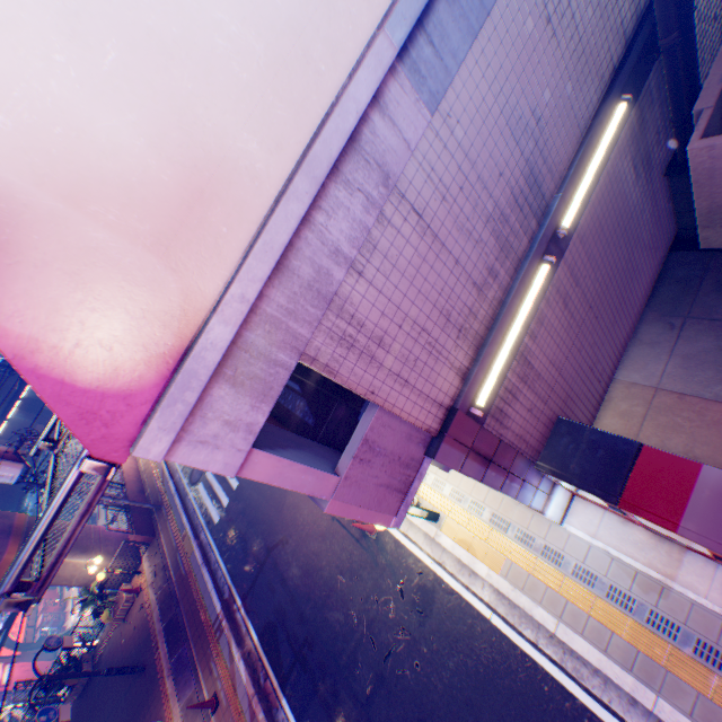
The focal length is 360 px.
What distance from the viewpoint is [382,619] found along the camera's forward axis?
8500mm

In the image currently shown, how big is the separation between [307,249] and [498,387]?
10.7 feet

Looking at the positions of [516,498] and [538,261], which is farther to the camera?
[516,498]

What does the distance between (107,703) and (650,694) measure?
60.6 feet

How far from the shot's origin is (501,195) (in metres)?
4.05

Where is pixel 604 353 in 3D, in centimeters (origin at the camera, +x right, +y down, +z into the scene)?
(456, -14, 678)

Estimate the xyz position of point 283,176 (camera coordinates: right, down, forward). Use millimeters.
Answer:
(-552, -1318, 2580)

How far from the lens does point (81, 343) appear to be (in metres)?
2.10

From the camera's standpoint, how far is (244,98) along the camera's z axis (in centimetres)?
233

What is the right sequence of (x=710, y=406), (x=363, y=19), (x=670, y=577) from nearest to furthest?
1. (x=363, y=19)
2. (x=670, y=577)
3. (x=710, y=406)

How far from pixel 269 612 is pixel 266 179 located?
12.5 m

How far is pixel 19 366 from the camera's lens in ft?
6.43

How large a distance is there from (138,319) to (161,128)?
3.72 feet

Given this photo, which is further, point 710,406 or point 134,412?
point 710,406

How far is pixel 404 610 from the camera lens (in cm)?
826

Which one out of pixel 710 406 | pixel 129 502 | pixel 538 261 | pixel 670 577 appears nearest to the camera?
pixel 538 261

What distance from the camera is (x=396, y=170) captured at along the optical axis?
3.12 m

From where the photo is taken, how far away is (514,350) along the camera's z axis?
16.0 ft

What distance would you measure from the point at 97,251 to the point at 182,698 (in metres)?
15.0

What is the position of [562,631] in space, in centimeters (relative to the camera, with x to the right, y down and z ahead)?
(341, 458, 612)

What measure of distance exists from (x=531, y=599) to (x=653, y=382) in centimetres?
461

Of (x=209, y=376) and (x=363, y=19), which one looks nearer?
(x=209, y=376)

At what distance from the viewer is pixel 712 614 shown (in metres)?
5.12
